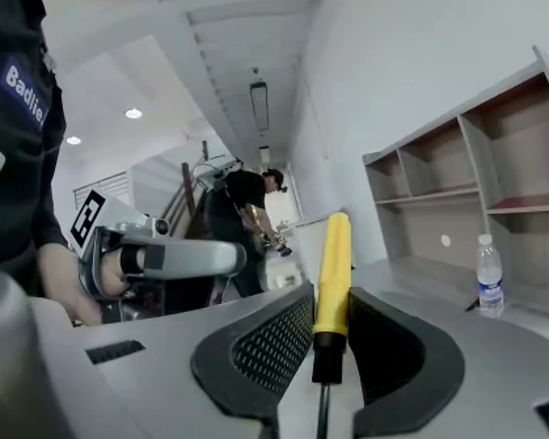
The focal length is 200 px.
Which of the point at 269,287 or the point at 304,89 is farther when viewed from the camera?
the point at 304,89

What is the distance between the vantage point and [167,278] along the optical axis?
0.16m

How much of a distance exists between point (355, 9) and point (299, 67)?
1384 mm

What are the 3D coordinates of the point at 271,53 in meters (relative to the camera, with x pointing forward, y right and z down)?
(1.642, -0.129, -1.680)

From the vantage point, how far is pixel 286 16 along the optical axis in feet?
3.96

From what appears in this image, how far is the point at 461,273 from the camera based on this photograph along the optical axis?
508mm

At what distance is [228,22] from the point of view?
4.055 feet

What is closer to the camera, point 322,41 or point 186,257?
point 186,257

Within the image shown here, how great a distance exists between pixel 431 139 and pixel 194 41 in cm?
193.3

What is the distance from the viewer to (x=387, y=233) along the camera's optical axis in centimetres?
89.9

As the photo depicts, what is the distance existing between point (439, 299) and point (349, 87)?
48.80 inches

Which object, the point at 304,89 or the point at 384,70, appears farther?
the point at 304,89

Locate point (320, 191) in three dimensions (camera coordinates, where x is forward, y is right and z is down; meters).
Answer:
(2.367, 0.555, -0.334)

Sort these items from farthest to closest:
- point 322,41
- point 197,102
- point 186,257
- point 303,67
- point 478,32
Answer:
point 197,102 → point 303,67 → point 322,41 → point 478,32 → point 186,257

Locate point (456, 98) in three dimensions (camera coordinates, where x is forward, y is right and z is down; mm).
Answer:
(366, 546, -370)

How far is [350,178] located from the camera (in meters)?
1.42

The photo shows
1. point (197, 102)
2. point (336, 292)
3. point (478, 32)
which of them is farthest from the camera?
point (197, 102)

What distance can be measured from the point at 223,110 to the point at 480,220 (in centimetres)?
291.3

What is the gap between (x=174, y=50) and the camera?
125.1 cm

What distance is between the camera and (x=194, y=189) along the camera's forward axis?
4.59 metres

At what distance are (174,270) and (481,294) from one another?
1.948 ft

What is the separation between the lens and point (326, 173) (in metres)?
1.93

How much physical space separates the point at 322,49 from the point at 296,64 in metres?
0.77
